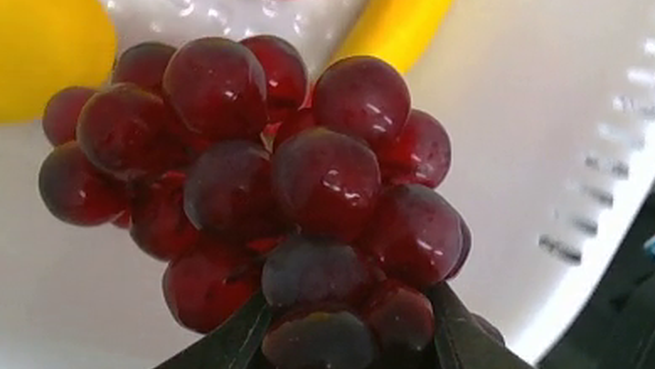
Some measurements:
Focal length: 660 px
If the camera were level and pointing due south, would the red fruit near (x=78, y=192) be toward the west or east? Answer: east
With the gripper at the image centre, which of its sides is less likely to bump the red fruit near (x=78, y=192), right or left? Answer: right
